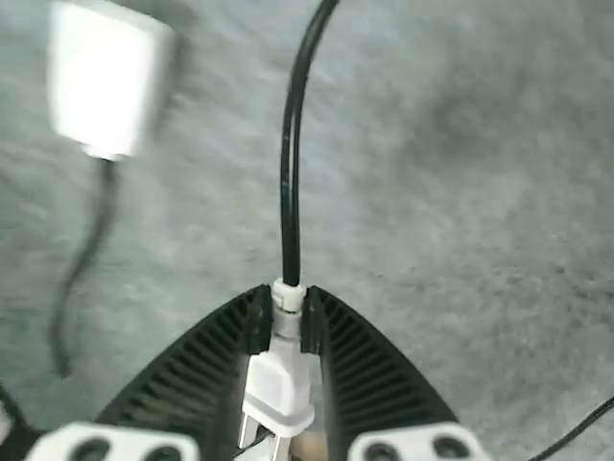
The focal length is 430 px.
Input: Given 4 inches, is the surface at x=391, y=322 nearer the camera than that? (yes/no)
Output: no
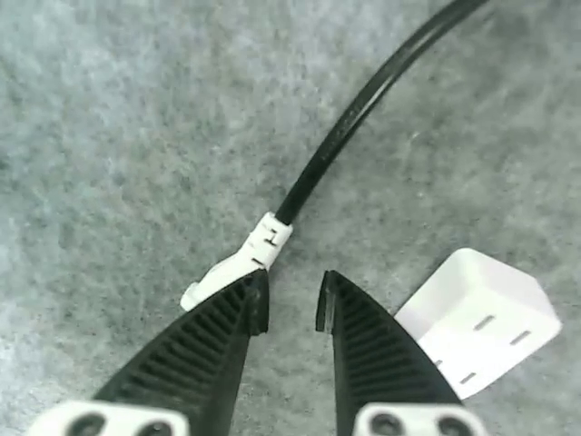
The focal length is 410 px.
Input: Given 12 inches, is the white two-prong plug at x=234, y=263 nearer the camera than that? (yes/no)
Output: yes
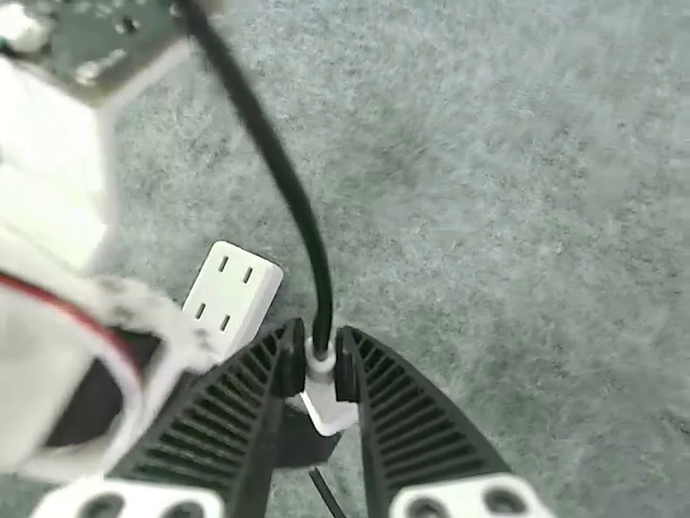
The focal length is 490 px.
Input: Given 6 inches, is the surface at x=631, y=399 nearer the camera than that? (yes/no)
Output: no
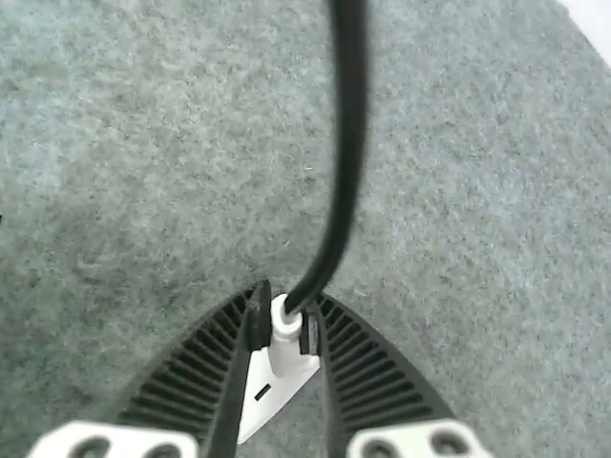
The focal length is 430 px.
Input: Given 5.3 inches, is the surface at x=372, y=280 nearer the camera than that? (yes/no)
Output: no
